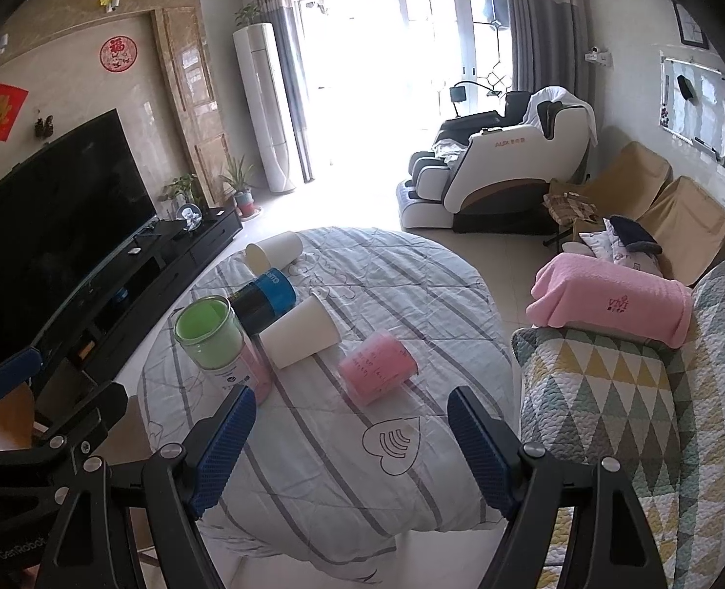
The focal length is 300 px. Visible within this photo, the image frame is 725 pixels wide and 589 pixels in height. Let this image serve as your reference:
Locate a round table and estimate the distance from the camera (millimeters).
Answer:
[317,466], 269 millimeters

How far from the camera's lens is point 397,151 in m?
2.81

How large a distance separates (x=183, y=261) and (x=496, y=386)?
188.5 centimetres

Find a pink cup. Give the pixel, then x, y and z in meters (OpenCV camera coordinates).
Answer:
(378,369), at (0.016, 0.075, 0.298)

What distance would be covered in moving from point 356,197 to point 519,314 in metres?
1.63

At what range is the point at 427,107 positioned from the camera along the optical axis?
2400 mm

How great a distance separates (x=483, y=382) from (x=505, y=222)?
175.8 cm

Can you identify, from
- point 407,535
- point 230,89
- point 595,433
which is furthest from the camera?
point 230,89

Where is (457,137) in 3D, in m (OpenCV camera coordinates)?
(0.683, -1.126, 1.875)

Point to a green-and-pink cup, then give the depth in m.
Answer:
(219, 344), 0.260 m

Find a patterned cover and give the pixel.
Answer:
(649, 417)

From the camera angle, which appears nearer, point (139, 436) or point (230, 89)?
point (139, 436)

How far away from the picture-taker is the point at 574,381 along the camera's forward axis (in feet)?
2.07

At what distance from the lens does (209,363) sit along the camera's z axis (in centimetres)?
26.5

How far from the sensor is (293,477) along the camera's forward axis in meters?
0.26

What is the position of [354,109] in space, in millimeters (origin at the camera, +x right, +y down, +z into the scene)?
(-58, -1867, 2626)

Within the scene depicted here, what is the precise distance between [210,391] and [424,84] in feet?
9.57

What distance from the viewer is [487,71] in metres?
1.93

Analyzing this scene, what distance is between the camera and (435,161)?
1.77 metres

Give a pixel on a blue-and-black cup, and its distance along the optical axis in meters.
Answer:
[264,298], 0.405 meters

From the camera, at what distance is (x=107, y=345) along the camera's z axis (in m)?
1.15

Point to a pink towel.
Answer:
(610, 300)

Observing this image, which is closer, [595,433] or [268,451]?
[268,451]
